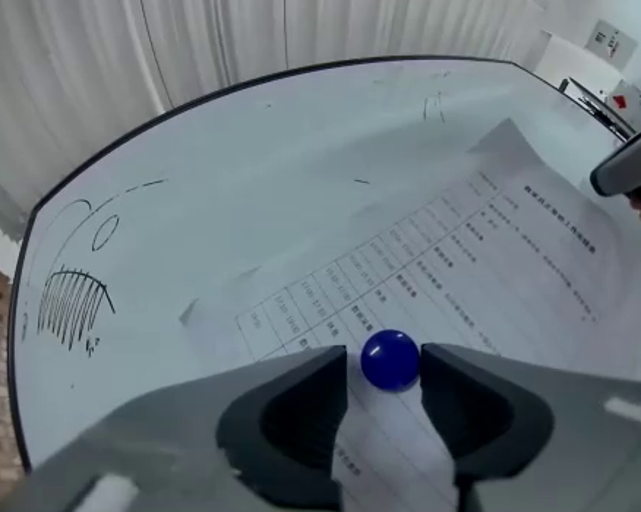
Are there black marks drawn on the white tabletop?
Yes, there are
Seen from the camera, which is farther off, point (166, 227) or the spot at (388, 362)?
point (166, 227)
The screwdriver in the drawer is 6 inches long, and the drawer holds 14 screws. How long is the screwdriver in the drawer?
6 inches
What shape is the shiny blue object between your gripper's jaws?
Round, like a ball
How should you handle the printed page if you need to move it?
Gently, without creasing or tearing it
